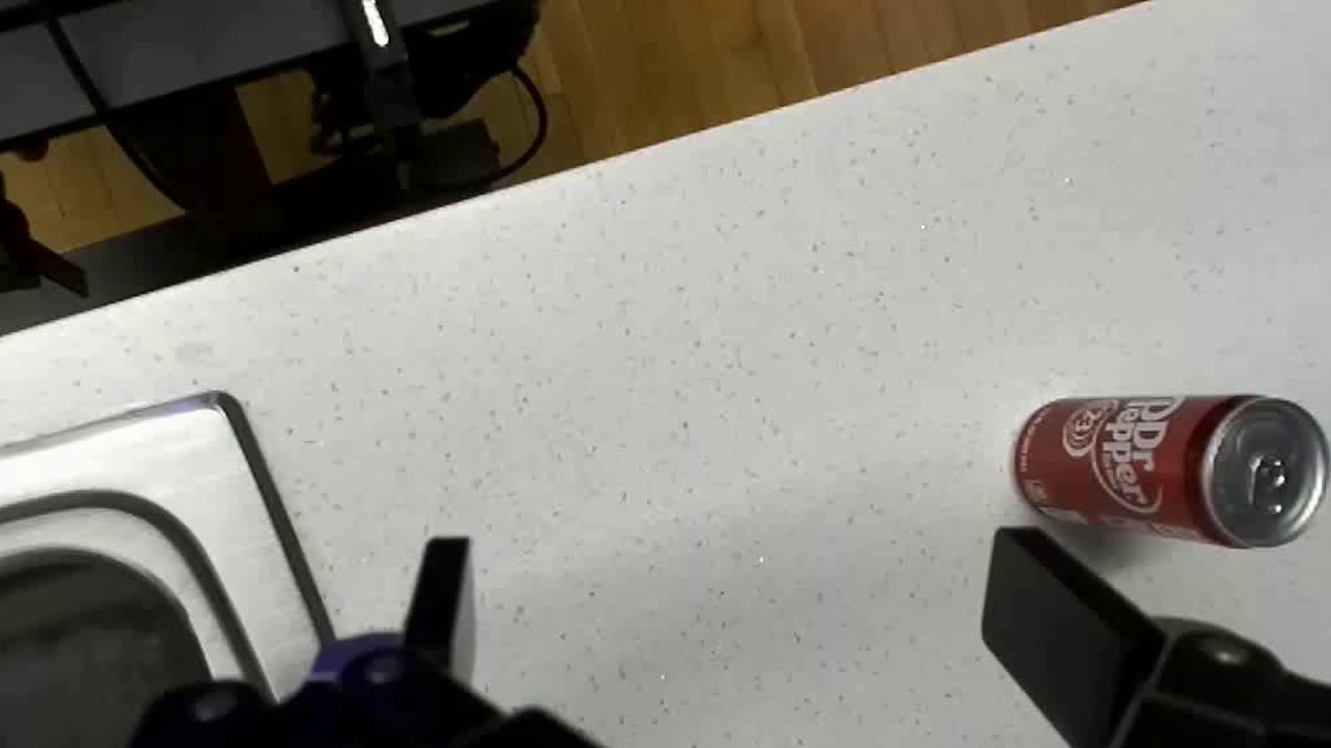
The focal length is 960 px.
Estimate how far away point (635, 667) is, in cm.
41.9
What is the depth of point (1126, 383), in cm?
46.2
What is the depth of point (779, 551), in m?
0.430
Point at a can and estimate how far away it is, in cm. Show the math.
Location: (1126, 469)
Edges: (1171, 395), (1171, 536)
Size in pixels = 536 - 395 = 141 px
True size ≈ 5.6 cm
Depth = focal length · true size / size in pixels = 960 · 5.6 / 141 = 38.1 cm
